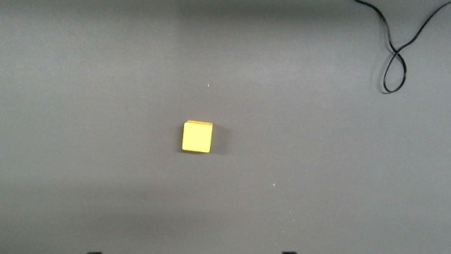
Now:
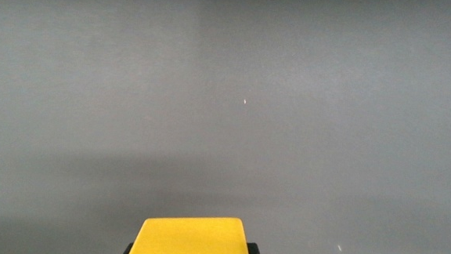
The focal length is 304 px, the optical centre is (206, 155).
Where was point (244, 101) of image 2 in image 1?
[208, 85]
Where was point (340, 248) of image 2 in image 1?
[274, 185]
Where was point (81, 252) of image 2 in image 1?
[94, 195]
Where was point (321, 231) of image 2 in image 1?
[262, 174]
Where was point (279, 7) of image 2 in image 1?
[230, 24]
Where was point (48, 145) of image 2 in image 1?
[72, 117]
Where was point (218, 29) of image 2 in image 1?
[190, 38]
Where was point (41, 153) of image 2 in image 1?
[66, 123]
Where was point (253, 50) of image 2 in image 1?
[213, 52]
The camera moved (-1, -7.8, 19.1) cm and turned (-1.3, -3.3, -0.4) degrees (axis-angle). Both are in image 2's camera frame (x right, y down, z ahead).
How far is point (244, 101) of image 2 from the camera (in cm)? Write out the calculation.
In image 1: (208, 85)
Lens distortion: small
Corrected for the turn = (208, 85) rotated by (1.3, 3.3, 0.4) degrees = (226, 78)
Parallax in y = 78 - 101 = -23 px
Pixels from centre = 78 - 155 = -77 px
Depth = (focal length · move down - pixels from centre · move ahead) / parallax = (304 · (-7.8) - (-77) · 19.1) / (-23) = (-2371.2 - (-1470.7)) / (-23) = -900.5 / (-23) = 39.2 cm
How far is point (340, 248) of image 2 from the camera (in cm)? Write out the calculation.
In image 1: (274, 185)
Lens distortion: small
Corrected for the turn = (274, 185) rotated by (1.3, 3.3, 0.4) degrees = (292, 179)
Parallax in y = 179 - 248 = -69 px
Pixels from centre = 179 - 155 = 24 px
Depth = (focal length · move down - pixels from centre · move ahead) / parallax = (304 · (-7.8) - 24 · 19.1) / (-69) = (-2371.2 - 458.4) / (-69) = -2829.6 / (-69) = 41.0 cm
